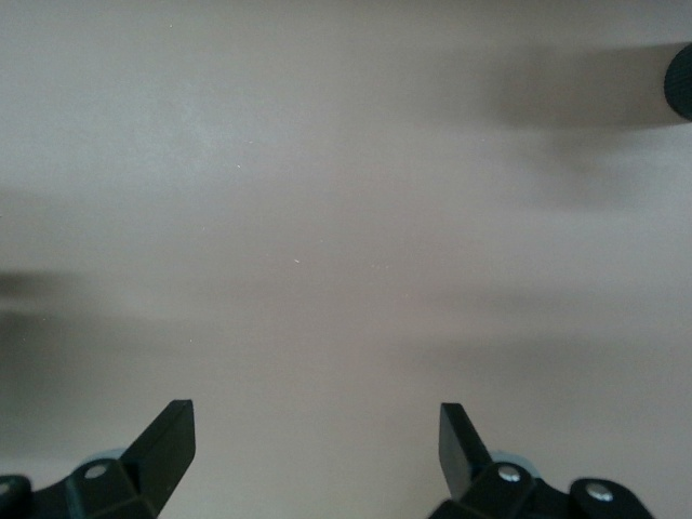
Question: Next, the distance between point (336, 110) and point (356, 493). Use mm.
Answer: 541 mm

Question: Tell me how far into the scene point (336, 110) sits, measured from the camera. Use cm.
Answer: 53 cm

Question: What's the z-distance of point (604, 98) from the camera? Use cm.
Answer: 52 cm

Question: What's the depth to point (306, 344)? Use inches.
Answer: 23 in

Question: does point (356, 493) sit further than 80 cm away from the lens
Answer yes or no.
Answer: No

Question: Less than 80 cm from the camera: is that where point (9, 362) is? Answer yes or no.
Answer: Yes

